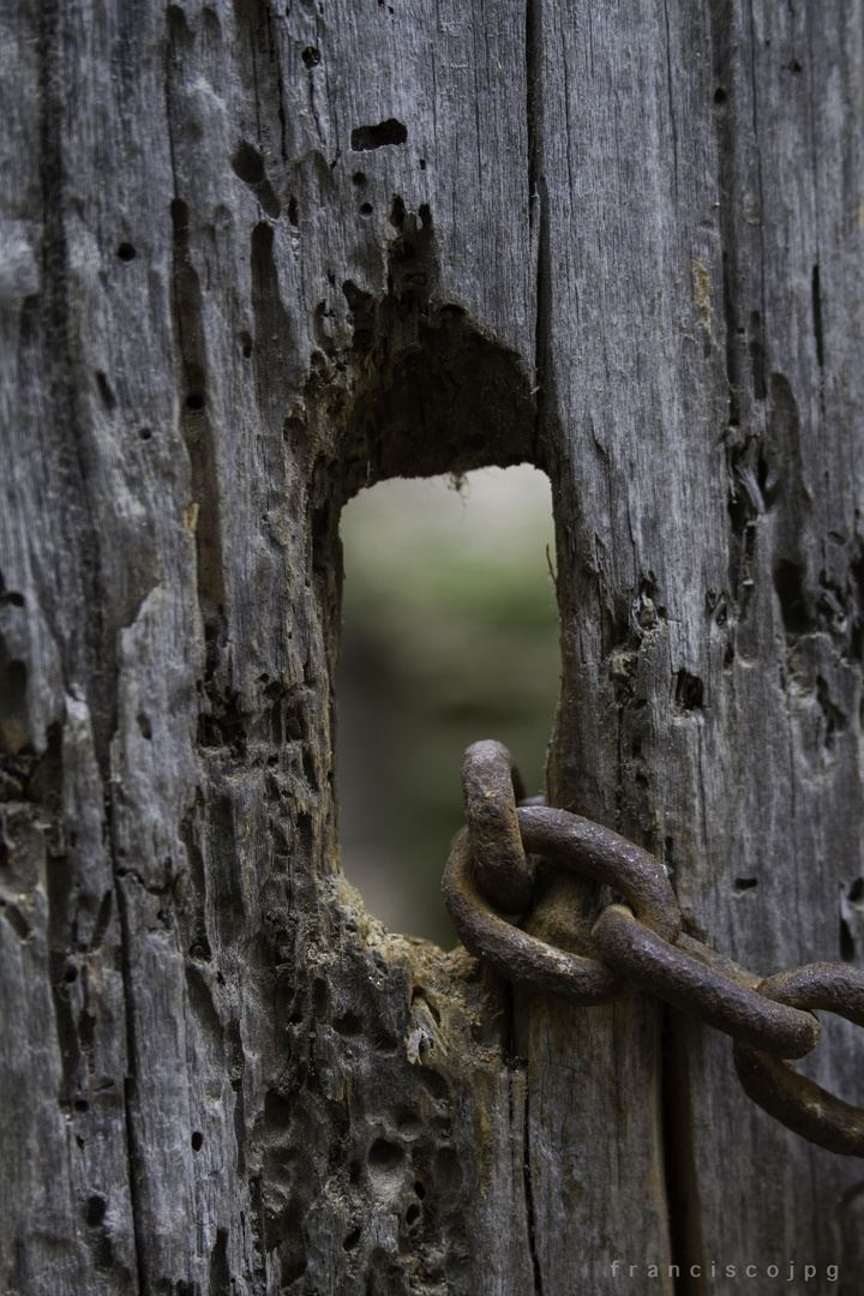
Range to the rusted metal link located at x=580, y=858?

21.0 cm

